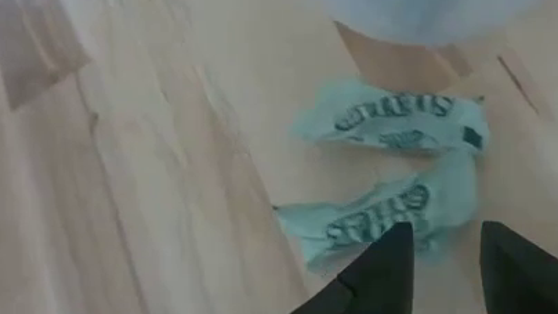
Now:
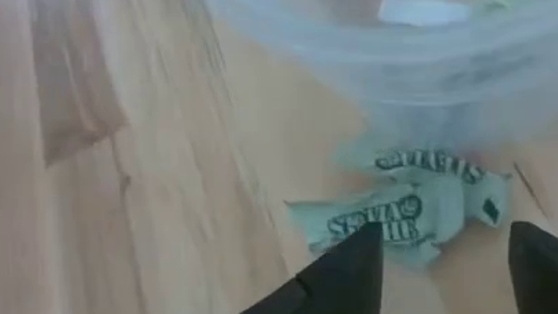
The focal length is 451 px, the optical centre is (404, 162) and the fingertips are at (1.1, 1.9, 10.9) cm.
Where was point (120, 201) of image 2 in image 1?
[90, 139]
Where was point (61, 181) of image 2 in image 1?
[28, 125]
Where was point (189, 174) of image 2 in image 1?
[158, 106]
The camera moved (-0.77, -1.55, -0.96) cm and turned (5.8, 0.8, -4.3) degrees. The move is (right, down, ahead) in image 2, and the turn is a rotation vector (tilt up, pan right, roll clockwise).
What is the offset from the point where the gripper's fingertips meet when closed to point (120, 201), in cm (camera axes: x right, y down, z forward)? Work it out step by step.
Same point in image 1: (90, 139)
Lens distortion: small
With the camera's turn undone = (90, 139) rotated by (-5.8, -0.8, 4.3) degrees = (82, 161)
Disparity in y = 161 - 201 = -40 px
Pixels from centre = 161 - 162 = -1 px
Depth = (focal length * move down - pixels from centre * move ahead) / disparity = (451 * (-1.55) - (-1) * (-0.96)) / (-40) = (-699.05 - 0.96) / (-40) = -700.01 / (-40) = 17.5 cm
Right of the camera = (x - centre x) * depth / focal length = (120 - 404) * 17.5 / 451 = -11.0 cm
Down from the camera = (y - centre y) * depth / focal length = (201 - 162) * 17.5 / 451 = 1.5 cm
Offset = (right, down, depth) - fingertips = (-11.0, 1.5, 17.5) - (1.1, 1.9, 10.9) = (-12.1, -0.4, 6.6) cm
Between the fingers? no
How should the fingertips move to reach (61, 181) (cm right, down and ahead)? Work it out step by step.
Same point in image 1: (28, 125)
Lens distortion: small
With the camera's turn undone = (28, 125) rotated by (-5.8, -0.8, 4.3) degrees = (22, 142)
Disparity in x = 22 - 61 = -39 px
Pixels from centre = 22 - 404 = -382 px
Depth = (focal length * move right - pixels from centre * move ahead) / disparity = (451 * (-0.77) - (-382) * (-0.96)) / (-39) = (-347.27 - 366.72) / (-39) = -713.99 / (-39) = 18.3 cm
Right of the camera ~ -14.1 cm
Down from the camera ~ 0.8 cm
Offset = (right, down, depth) - fingertips = (-14.1, 0.8, 18.3) - (1.1, 1.9, 10.9) = (-15.2, -1.1, 7.4) cm
Between the fingers? no
